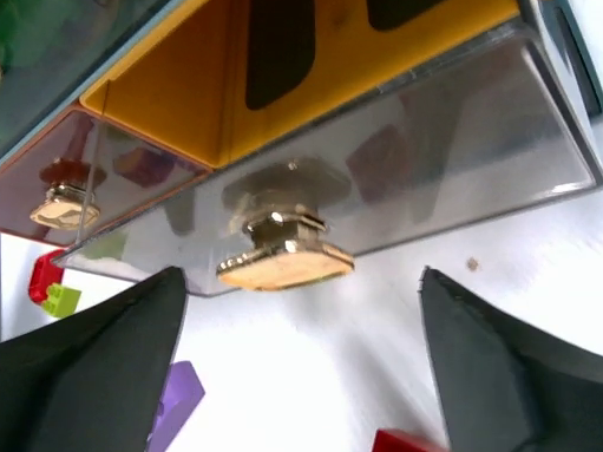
The distance from the surface at (307, 241) to the drawer knob seen at (284, 264) is 0.9 centimetres.
The distance from the surface at (588, 373) to the surface at (588, 38) is 20.6 centimetres.
The distance from the surface at (109, 424) to the surface at (264, 346) is 19.7 centimetres.
The distance from the surface at (208, 430) to the surface at (464, 381) is 24.1 centimetres.
Checking the surface at (109, 424) against the drawer knob seen at (284, 264), the farther from the camera turns out to be the drawer knob seen at (284, 264).
The offset in depth of the surface at (264, 346) relative to the surface at (588, 38) is 8.1 centimetres.
Of the surface at (307, 241) and the surface at (588, 373), the one farther from the camera is the surface at (307, 241).
